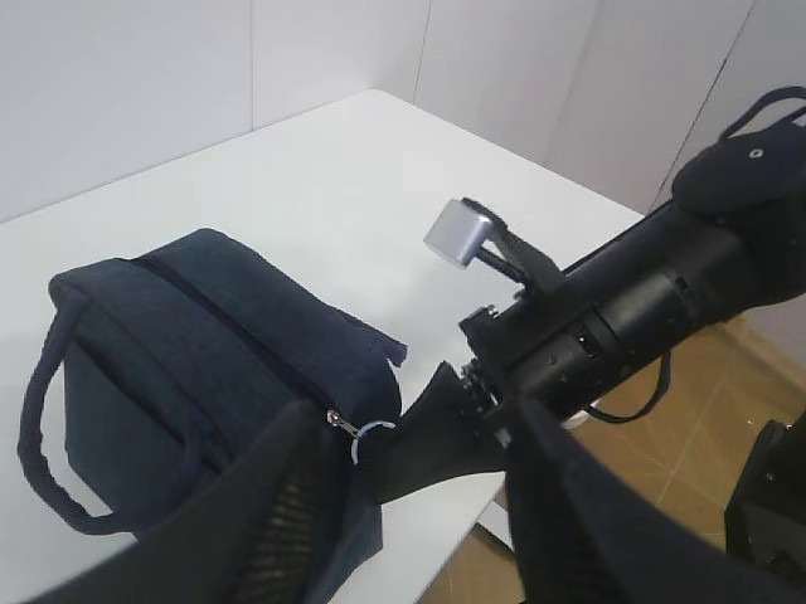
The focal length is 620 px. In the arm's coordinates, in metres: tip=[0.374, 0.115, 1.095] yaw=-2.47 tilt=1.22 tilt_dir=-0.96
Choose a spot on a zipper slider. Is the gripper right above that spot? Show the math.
Zipper slider: at (334, 418)
Where the gripper would land: below the image
Offset right in the image ≈ -0.011 m
Offset up in the image ≈ 0.125 m
Image right, in the arm's axes = (cos(yaw), sin(yaw)) = (cos(-2.47), sin(-2.47)) = (-0.783, -0.622)
Image up, in the arm's axes = (-sin(yaw), cos(yaw)) = (0.622, -0.783)
Move = offset right × image right + offset up × image up = -0.011 × (-0.783, -0.622) + 0.125 × (0.622, -0.783) = (0.086, -0.091) m
Goal = tip + move = (0.374, 0.115) + (0.086, -0.091) = (0.460, 0.024) m
Length of the move = √(0.086² + (-0.091)²) = 0.125 m
Lined up (within 0.02 m)? 0.125 ≥ 0.02, so no
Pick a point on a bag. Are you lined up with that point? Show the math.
Bag: at (185, 342)
Where the gripper would land: below the image
Offset right in the image ≈ -0.094 m
Offset up in the image ≈ 0.159 m
Image right, in the arm's axes = (cos(yaw), sin(yaw)) = (cos(-2.47), sin(-2.47)) = (-0.783, -0.622)
Image up, in the arm's axes = (-sin(yaw), cos(yaw)) = (0.622, -0.783)
Move = offset right × image right + offset up × image up = -0.094 × (-0.783, -0.622) + 0.159 × (0.622, -0.783) = (0.172, -0.066) m
Goal = tip + move = (0.374, 0.115) + (0.172, -0.066) = (0.546, 0.049) m
Length of the move = √(0.172² + (-0.066)²) = 0.184 m
Lined up (within 0.02 m)? 0.184 ≥ 0.02, so no
